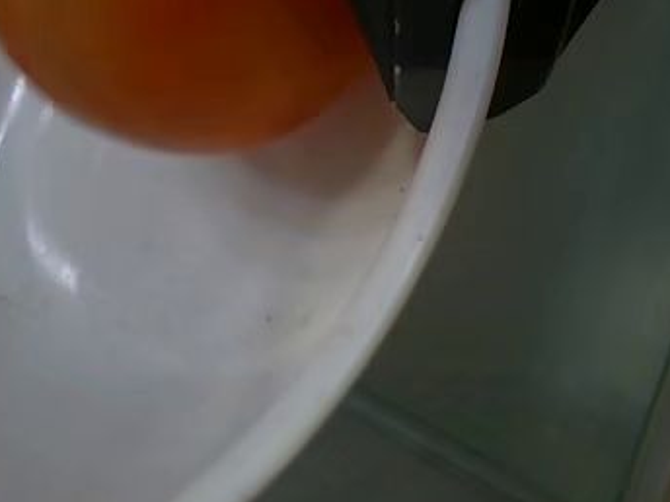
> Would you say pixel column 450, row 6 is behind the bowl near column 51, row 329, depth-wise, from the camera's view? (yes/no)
No
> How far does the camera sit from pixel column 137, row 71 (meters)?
Its depth is about 0.101 m.
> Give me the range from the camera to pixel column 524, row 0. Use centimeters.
7.2 cm.
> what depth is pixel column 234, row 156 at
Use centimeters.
It's roughly 13.9 cm from the lens.
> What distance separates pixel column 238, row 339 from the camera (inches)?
Looks like 5.1 in.
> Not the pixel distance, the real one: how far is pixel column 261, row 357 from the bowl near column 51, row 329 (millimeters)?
Roughly 49 mm in a straight line.
